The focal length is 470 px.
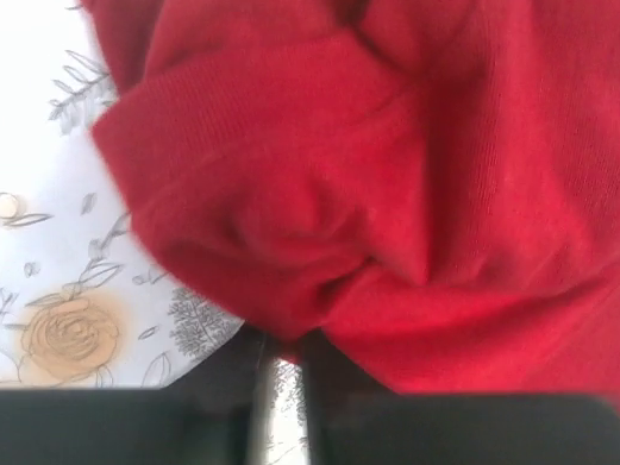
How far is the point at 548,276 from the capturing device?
144mm

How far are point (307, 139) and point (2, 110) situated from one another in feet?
0.251

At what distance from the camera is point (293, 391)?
0.173 meters

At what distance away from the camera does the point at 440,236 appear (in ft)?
0.399

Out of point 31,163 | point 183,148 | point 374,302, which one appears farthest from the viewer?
point 374,302

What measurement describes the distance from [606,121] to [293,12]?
0.082 metres

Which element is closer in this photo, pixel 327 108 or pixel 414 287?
pixel 327 108

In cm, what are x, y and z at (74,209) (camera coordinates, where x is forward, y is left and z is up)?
(12.5, 6.5, 0.6)

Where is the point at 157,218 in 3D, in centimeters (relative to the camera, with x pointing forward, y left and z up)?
(9.9, 3.3, 0.3)

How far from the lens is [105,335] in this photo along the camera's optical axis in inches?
5.51

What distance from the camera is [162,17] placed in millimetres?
95

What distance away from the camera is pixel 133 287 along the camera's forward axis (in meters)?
0.138

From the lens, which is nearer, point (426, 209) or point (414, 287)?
point (426, 209)

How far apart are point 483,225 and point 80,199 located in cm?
10.6

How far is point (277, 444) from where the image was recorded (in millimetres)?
179

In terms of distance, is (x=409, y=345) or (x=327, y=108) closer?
(x=327, y=108)

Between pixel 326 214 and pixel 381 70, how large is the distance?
3.5 cm

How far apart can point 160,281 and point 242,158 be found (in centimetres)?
6.3

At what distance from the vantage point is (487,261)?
0.125 metres

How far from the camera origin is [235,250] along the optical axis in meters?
0.107

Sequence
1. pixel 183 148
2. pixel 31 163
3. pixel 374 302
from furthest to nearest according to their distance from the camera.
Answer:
pixel 374 302, pixel 31 163, pixel 183 148

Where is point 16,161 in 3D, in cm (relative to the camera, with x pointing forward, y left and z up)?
(11.6, 7.5, 1.8)
